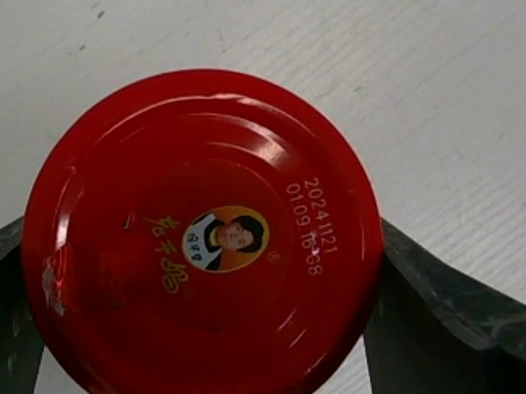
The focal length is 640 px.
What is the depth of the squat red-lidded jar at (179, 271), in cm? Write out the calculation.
Physical size: about 6.5 cm
Opposite edges: (74, 377), (329, 123)
Apparent size = sqrt((329 - 74)^2 + (377 - 123)^2) = 360 px
Depth = focal length * physical size / apparent size = 640 * 6.5 / 360 = 11.6 cm
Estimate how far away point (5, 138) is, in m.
0.245
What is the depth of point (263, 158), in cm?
11.6
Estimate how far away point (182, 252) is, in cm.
11.4
